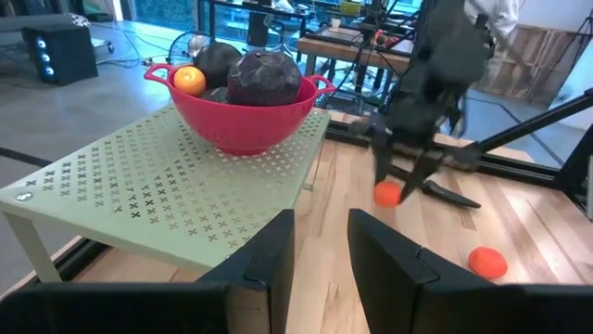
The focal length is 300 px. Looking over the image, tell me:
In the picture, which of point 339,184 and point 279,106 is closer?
point 279,106

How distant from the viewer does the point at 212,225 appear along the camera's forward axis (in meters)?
0.228

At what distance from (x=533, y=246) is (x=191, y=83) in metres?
0.541

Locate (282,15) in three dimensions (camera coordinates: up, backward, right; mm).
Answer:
(1827, -3536, -194)

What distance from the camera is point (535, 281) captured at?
40.2cm

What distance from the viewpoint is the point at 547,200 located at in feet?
1.917

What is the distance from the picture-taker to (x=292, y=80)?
9.92 inches

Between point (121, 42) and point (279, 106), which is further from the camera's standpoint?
point (121, 42)

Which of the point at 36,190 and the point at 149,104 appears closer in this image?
the point at 36,190

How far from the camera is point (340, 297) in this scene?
0.345 meters

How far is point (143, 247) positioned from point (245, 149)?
0.435ft

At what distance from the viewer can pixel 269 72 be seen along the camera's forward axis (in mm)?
248

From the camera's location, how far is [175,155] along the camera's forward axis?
1.004 feet

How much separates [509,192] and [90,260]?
27.88 inches

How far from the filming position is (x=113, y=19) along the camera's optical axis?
4.621m

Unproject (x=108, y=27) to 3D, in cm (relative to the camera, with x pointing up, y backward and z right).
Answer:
(217.6, -454.1, -290.3)

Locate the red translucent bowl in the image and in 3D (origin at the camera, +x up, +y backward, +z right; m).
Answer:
[243, 115], at (0.045, -0.251, -0.046)

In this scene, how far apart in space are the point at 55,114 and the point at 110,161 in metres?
2.782
